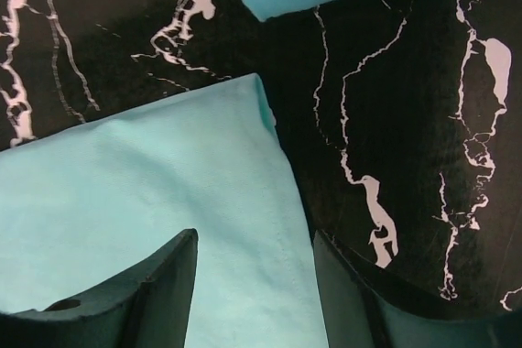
what's the side-to-side gap from the fingers to the mint cloth at (70, 207)
No need to be exact.
From here, 114 mm to the left.
Along the approach axis, how far is the mint cloth at (70, 207) ahead of the jaws? No need to be exact.
About 53 mm, forward only.
